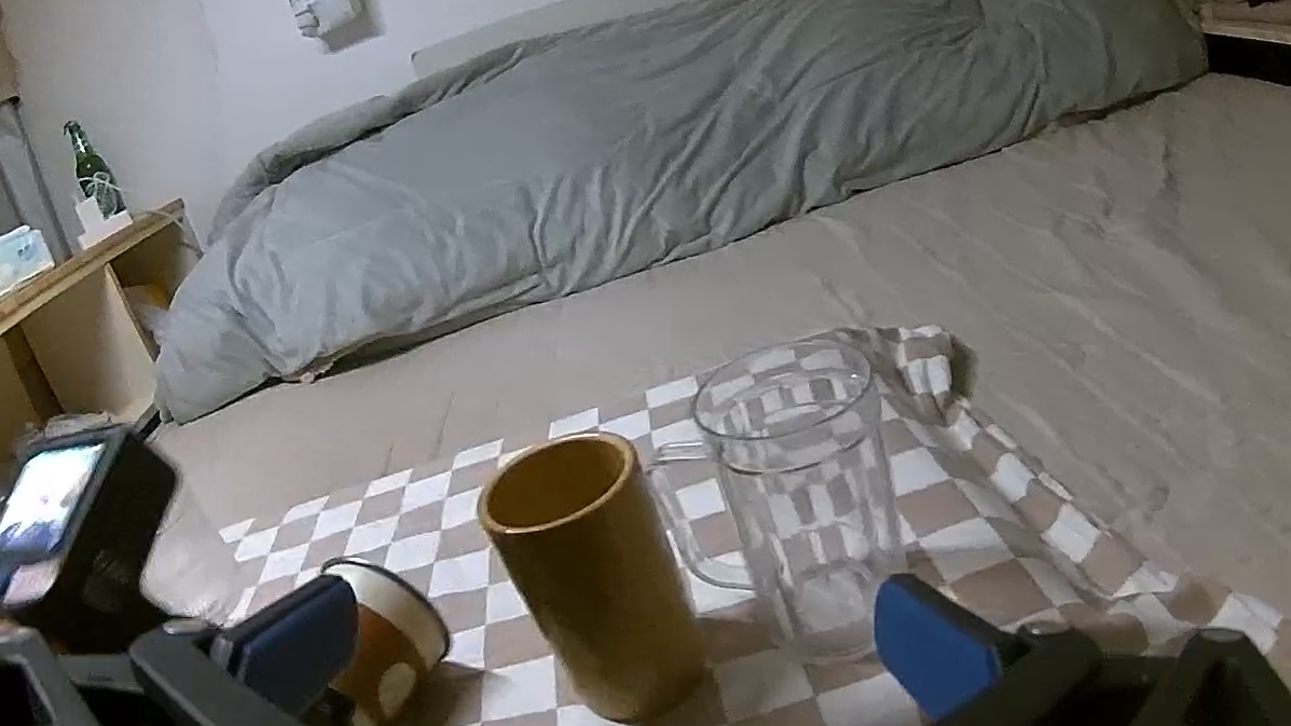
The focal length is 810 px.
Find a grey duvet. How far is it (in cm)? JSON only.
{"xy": [565, 161], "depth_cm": 116.5}
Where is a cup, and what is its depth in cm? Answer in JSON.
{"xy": [614, 579], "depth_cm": 31.7}
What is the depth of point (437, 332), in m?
1.163
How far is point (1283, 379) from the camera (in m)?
0.462
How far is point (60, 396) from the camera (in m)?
1.224
